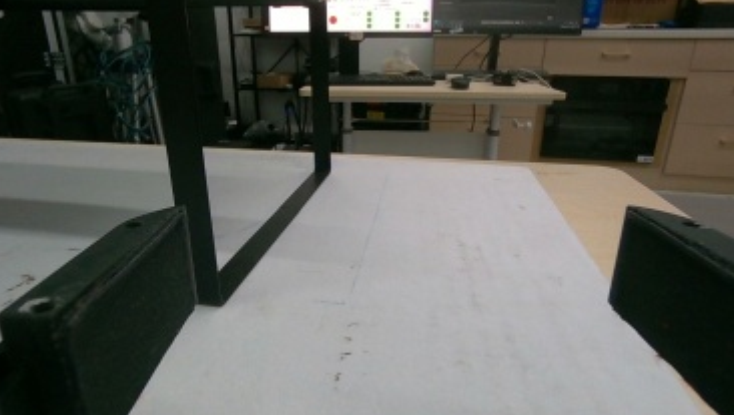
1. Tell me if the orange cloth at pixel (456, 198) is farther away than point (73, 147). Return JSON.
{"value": null}
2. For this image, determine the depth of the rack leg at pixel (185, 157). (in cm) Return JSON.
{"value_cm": 17.4}
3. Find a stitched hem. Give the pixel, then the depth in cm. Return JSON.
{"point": null, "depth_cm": null}
